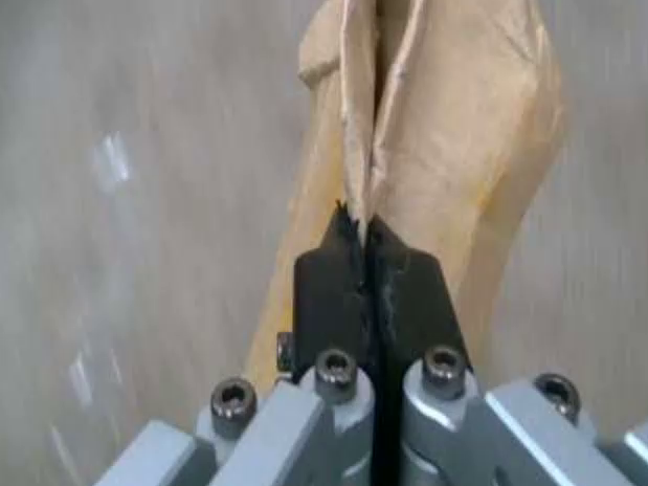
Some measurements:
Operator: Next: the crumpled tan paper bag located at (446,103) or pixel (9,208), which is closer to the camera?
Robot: The crumpled tan paper bag located at (446,103).
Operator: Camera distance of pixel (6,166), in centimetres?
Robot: Around 55.1 centimetres.
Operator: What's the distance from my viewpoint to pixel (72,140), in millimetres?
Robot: Around 551 millimetres.
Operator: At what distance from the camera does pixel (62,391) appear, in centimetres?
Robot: Around 41.3 centimetres.
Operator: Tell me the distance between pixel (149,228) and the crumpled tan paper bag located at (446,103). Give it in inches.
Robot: Around 15.0 inches.
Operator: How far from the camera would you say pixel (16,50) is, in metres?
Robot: Around 0.649 metres.
